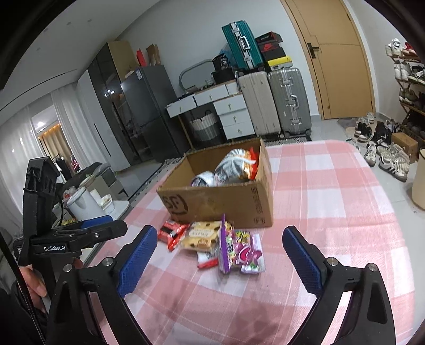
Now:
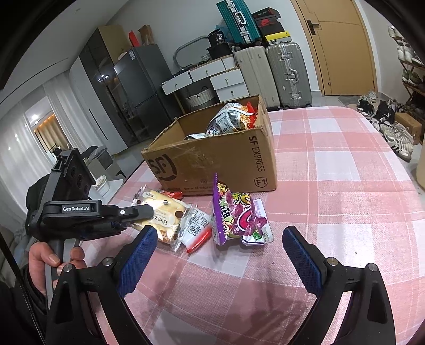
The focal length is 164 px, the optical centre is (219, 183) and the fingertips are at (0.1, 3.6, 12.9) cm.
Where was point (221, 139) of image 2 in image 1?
[228, 189]
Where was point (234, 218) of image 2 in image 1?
[236, 253]
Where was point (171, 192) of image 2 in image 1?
[181, 224]
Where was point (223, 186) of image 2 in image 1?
[229, 224]
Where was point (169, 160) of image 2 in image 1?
[182, 199]
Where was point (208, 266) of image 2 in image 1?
[213, 287]
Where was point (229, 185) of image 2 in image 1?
[233, 222]
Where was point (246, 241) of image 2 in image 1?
[244, 269]
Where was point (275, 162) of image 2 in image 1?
[271, 203]
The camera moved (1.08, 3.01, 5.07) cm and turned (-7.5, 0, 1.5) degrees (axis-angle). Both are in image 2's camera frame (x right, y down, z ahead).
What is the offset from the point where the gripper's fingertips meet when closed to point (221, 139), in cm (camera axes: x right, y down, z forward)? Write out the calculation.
Match in image 1: (228, 189)
Lens distortion: too large to triangulate
Depth: about 20.8 cm
Right of the camera = (x - centre x) * depth / focal length = (221 - 219) * 20.8 / 164 = 0.3 cm
Down from the camera = (y - centre y) * depth / focal length = (139 - 183) * 20.8 / 164 = -5.6 cm
Offset = (right, down, depth) - fingertips = (0.3, -5.6, 20.8) - (0.1, 3.6, 12.9) = (0.2, -9.2, 7.9) cm
Between the fingers? no
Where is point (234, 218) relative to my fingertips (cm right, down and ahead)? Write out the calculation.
Match in image 1: (236, 253)
Lens distortion: too large to triangulate
Depth: about 16.4 cm
Right of the camera = (x - centre x) * depth / focal length = (234 - 219) * 16.4 / 164 = 1.5 cm
Down from the camera = (y - centre y) * depth / focal length = (218 - 183) * 16.4 / 164 = 3.5 cm
Offset = (right, down, depth) - fingertips = (1.5, 3.5, 16.4) - (0.1, 3.6, 12.9) = (1.4, -0.1, 3.5) cm
Between the fingers? no
